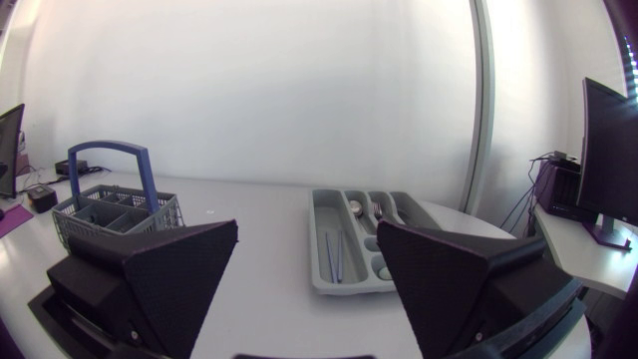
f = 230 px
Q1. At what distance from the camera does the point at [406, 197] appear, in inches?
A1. Approx. 23.3in.

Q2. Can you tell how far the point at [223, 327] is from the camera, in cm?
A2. Approx. 21.5cm.

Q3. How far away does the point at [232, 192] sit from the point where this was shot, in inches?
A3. Approx. 27.2in.

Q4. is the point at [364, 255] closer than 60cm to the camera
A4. Yes.

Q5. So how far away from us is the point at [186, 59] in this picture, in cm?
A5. Approx. 70.6cm.

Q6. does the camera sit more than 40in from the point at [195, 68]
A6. No.

